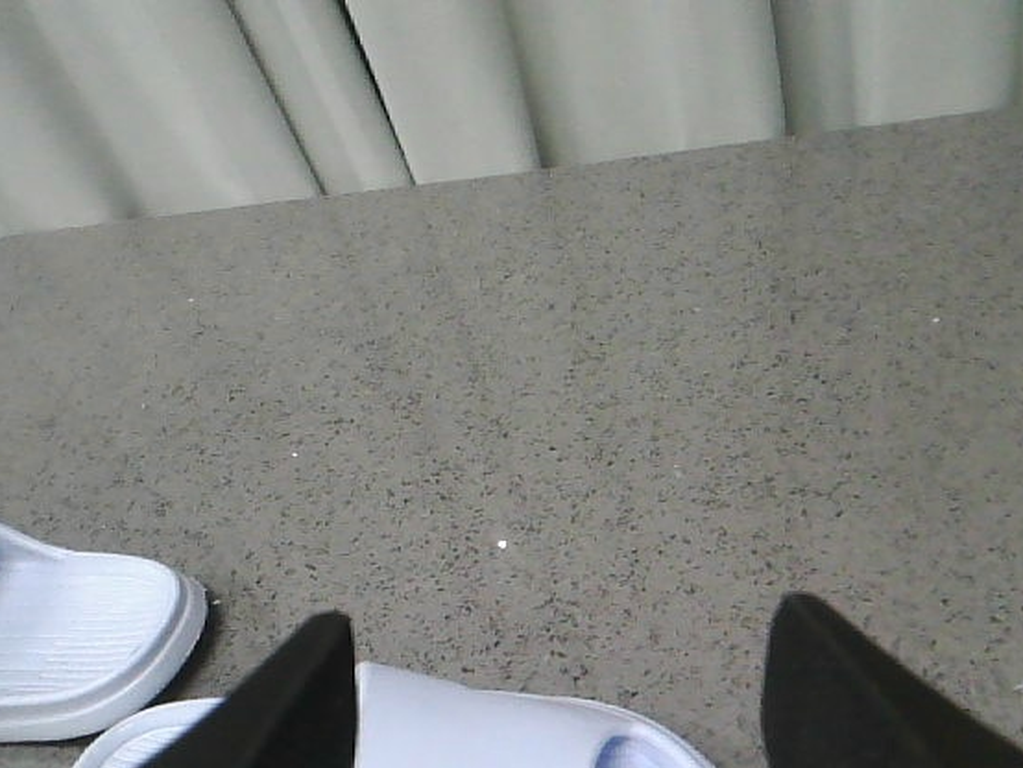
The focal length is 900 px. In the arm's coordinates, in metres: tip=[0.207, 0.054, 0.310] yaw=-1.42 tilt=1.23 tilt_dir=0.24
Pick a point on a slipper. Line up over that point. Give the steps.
Slipper: pixel (78, 637)
Where the gripper would land: below the image
Error right in the image ≈ -0.251 m
Error up in the image ≈ 0.172 m
Image right, in the arm's axes = (cos(yaw), sin(yaw)) = (cos(-1.42), sin(-1.42)) = (0.150, -0.989)
Image up, in the arm's axes = (-sin(yaw), cos(yaw)) = (0.989, 0.150)
Move = error right × image right + error up × image up = -0.251 × (0.150, -0.989) + 0.172 × (0.989, 0.150) = (0.132, 0.274) m
New position = tip + move = (0.207, 0.054) + (0.132, 0.274) = (0.339, 0.328) m
Distance to move = √(0.132² + 0.274²) = 0.304 m
Lined up before the move (within 0.02 m)? 0.304 ≥ 0.02, so no
